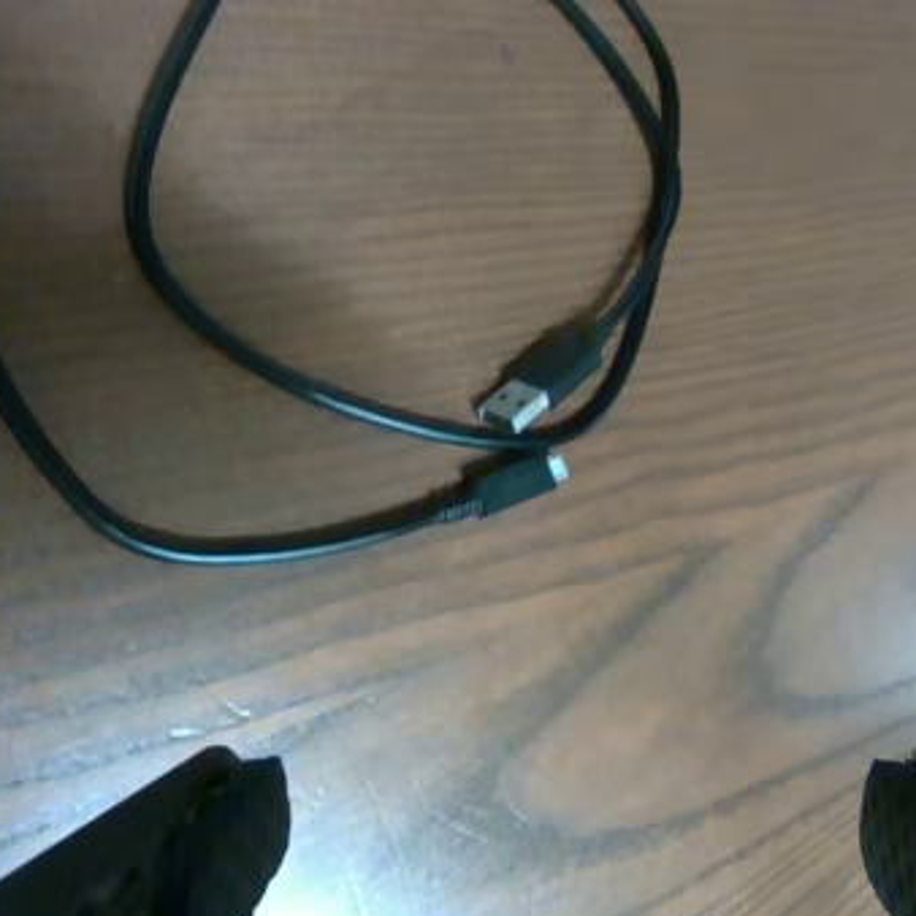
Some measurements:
Input: How far is it from the fingertips to the small plug at pixel (559, 361) in centimetres? Just the number.
Output: 14
